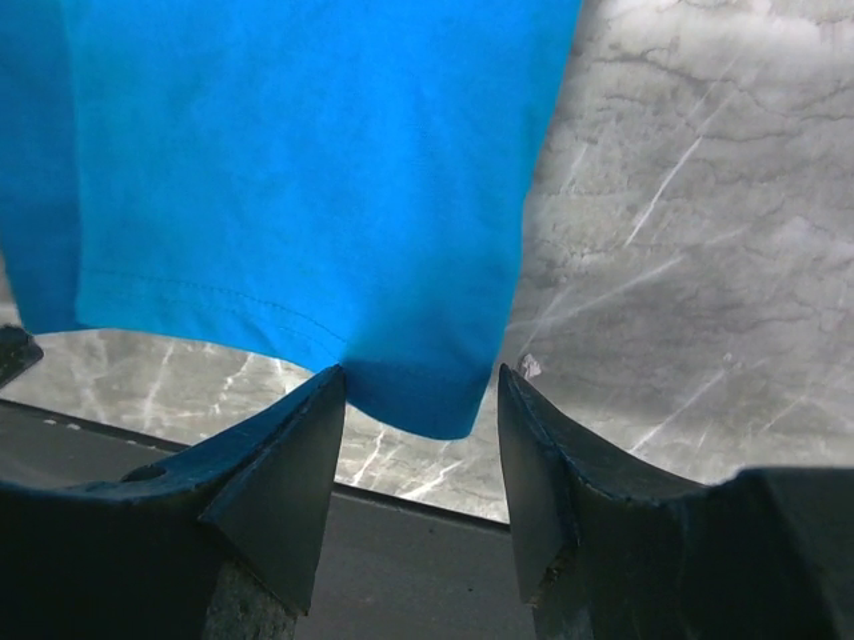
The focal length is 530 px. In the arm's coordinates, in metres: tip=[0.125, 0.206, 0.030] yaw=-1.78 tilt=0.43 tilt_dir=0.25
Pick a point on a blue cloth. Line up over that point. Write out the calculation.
Blue cloth: pixel (303, 172)
Where the gripper would land: (421, 376)
Offset right in the picture ≈ -0.032 m
Offset up in the picture ≈ 0.056 m
Picture right, in the arm's axes = (cos(yaw), sin(yaw)) = (cos(-1.78), sin(-1.78)) = (-0.208, -0.978)
Picture up, in the arm's axes = (-sin(yaw), cos(yaw)) = (0.978, -0.208)
Move = offset right · picture right + offset up · picture up = -0.032 · (-0.208, -0.978) + 0.056 · (0.978, -0.208) = (0.061, 0.020) m
New position = tip + move = (0.125, 0.206) + (0.061, 0.020) = (0.186, 0.226) m
Length of the move = √(0.061² + 0.020²) = 0.064 m
Already lined up (within 0.02 m)? 0.064 ≥ 0.02, so no
